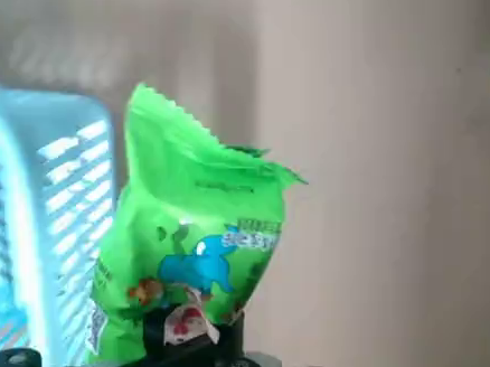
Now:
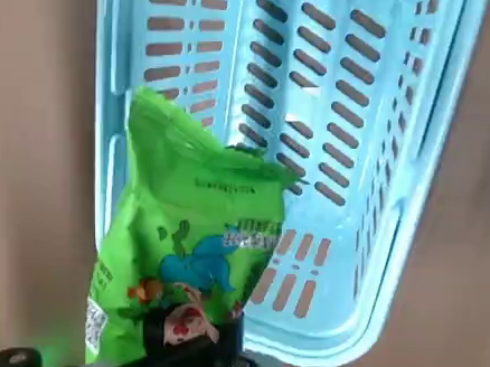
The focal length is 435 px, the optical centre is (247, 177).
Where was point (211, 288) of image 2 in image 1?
moved
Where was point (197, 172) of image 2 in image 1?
moved
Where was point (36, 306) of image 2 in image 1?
out of view
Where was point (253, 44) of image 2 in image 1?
out of view
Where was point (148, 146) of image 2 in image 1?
moved
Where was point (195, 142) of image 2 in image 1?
moved
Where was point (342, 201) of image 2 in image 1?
hidden
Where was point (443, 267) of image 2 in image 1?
hidden
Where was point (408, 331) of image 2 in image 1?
out of view
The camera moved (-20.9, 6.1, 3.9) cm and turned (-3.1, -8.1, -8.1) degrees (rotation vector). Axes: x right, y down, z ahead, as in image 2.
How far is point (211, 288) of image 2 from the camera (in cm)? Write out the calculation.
Match in image 1: it moved, so can't triangulate
Estimated depth ≈ 13.1 cm
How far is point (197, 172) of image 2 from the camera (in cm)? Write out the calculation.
Match in image 1: it moved, so can't triangulate
Estimated depth ≈ 13.0 cm
